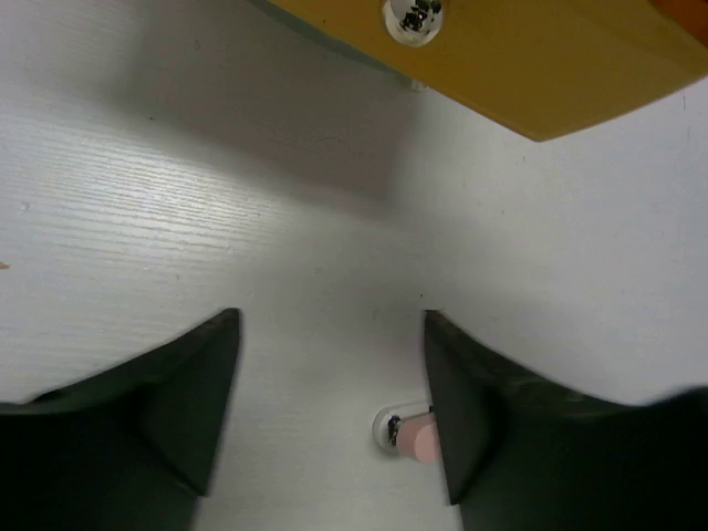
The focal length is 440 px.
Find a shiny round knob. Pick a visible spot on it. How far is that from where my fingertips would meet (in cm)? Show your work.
Where the fingertips would meet: at (330, 318), depth ≈ 14.9 cm
Shiny round knob: at (412, 21), depth ≈ 13.7 cm
Ahead = object depth − fingertip depth = 13.7 − 14.9 = -1.2 cm
Right of the fingertips ≈ 2.6 cm
Down from the fingertips ≈ -9.6 cm
Total distance = √(ahead² + right² + down²) = √((-1.2)² + 2.6² + (-9.6)²) = 10.0 cm
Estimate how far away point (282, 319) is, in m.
0.255
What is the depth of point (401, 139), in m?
0.301
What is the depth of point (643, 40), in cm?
14.2
